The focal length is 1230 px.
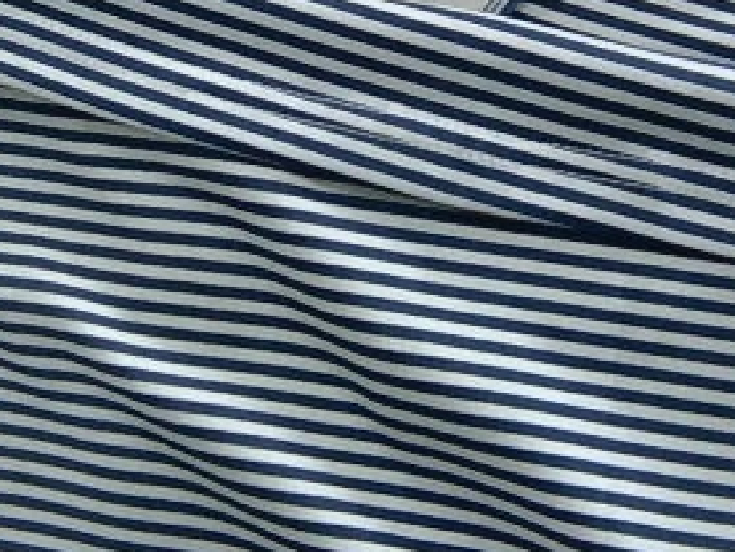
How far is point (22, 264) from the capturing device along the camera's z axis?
31.5cm

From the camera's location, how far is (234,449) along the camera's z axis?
12.37 inches

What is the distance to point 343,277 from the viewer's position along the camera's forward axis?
309 mm

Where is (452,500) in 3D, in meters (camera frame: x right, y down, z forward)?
(0.021, 0.055, 0.315)

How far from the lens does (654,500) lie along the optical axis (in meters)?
0.313

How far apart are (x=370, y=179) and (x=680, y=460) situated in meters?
0.102

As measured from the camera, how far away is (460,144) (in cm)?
30.2

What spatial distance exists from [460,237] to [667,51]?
68mm

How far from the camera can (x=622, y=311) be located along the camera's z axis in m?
0.311

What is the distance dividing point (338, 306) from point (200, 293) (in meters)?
0.036

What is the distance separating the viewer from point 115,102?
0.305 metres

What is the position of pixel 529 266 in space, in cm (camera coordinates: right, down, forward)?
(4.0, -0.3, 31.0)

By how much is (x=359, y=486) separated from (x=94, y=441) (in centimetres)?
7.0

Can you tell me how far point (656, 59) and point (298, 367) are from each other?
0.116 meters

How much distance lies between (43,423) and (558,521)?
0.435ft

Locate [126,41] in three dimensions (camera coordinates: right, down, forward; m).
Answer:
(-0.061, -0.059, 0.303)

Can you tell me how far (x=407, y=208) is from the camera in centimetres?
31.0

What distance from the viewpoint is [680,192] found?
0.995 ft
